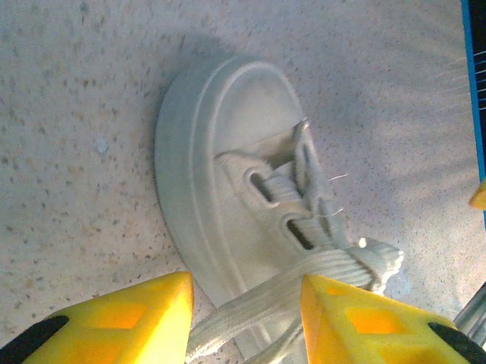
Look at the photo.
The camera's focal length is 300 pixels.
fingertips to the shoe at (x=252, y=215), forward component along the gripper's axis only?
That'd be 5.9 centimetres.
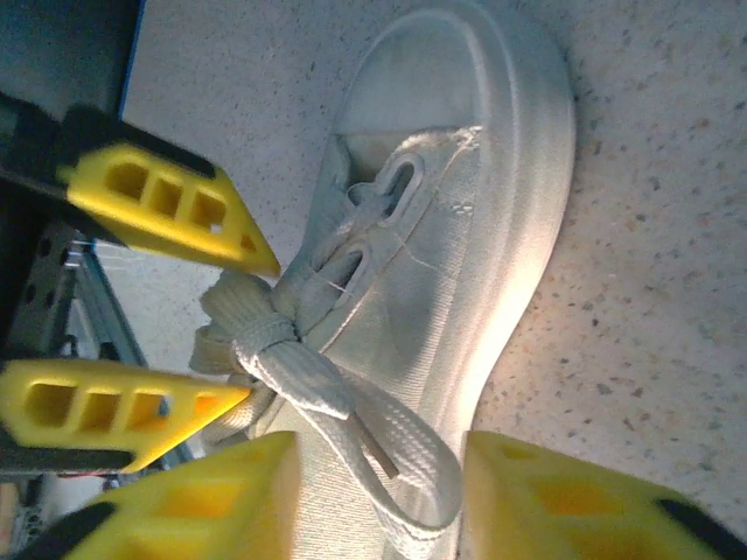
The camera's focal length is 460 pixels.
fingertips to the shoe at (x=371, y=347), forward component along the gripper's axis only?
That'd be 4.7 centimetres.
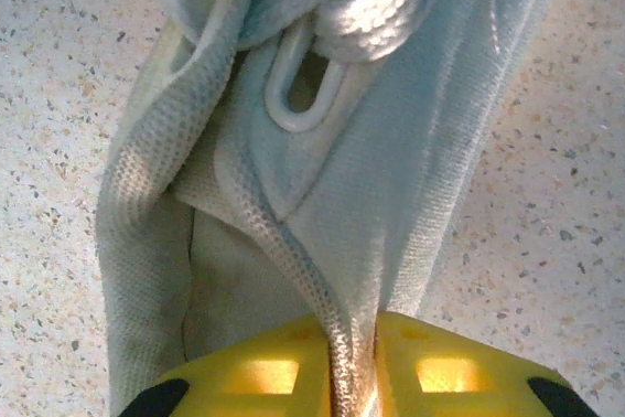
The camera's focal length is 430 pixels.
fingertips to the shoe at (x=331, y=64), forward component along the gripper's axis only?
That'd be 0.6 centimetres.
